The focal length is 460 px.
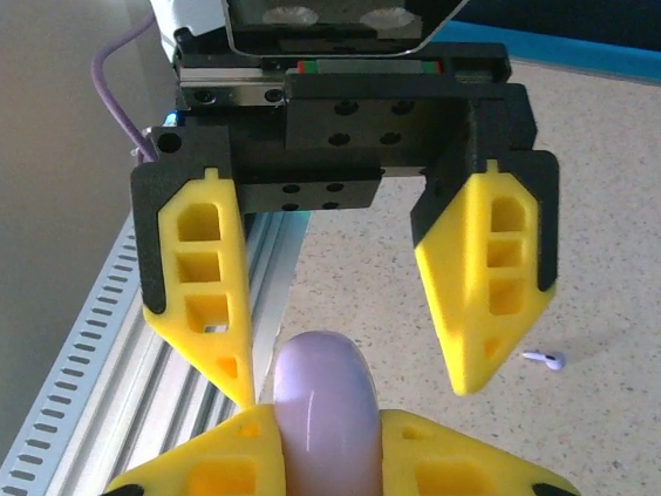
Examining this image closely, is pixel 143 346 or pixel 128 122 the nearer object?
pixel 128 122

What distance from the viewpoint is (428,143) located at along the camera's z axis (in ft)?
0.477

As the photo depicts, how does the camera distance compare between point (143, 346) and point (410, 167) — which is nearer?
point (410, 167)

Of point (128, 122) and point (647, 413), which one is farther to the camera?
point (647, 413)

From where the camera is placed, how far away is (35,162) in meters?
0.476

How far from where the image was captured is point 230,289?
0.385 feet

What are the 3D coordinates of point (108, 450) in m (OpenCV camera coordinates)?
(-0.167, 0.153, 0.337)

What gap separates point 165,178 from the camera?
11.6cm

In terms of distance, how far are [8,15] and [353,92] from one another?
26.92 inches

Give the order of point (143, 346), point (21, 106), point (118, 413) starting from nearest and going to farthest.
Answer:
point (118, 413) → point (143, 346) → point (21, 106)

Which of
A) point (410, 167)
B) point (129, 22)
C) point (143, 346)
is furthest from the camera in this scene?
point (129, 22)

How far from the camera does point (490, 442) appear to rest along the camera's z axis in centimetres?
34.9

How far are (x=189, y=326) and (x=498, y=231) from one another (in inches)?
3.65

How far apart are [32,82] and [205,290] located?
0.563 m

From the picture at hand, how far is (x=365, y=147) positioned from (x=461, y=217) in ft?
0.121

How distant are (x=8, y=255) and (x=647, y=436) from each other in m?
0.571

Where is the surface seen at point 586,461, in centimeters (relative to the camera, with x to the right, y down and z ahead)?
(19.6, 16.4, 34.4)

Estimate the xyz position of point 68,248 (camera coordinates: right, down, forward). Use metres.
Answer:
(-0.246, 0.000, 0.426)

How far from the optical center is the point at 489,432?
1.157ft

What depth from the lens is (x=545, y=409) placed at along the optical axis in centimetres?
36.2

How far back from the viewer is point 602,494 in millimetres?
332

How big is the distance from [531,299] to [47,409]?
0.373m

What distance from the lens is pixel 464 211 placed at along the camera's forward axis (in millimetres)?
131
